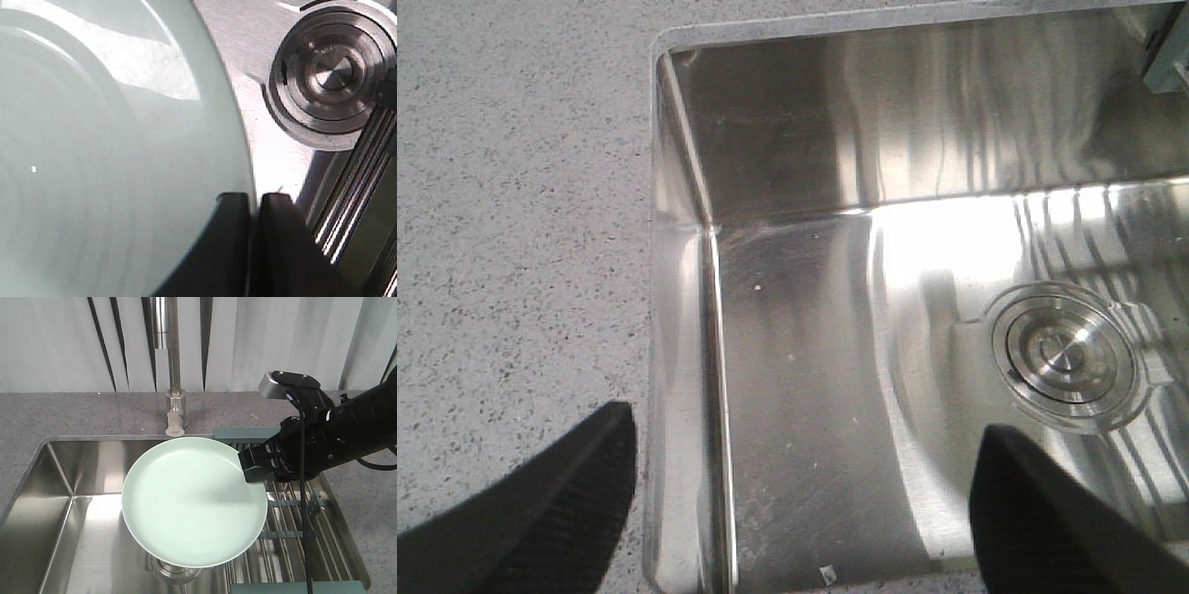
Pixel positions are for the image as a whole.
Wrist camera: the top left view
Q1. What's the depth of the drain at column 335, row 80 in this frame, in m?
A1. 0.482

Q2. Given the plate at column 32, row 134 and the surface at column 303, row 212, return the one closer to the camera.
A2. plate at column 32, row 134

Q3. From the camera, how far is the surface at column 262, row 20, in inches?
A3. 20.5

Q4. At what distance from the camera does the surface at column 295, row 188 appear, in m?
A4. 0.491

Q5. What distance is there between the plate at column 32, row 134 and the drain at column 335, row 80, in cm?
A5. 36.3

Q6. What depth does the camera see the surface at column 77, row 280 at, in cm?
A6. 16.2

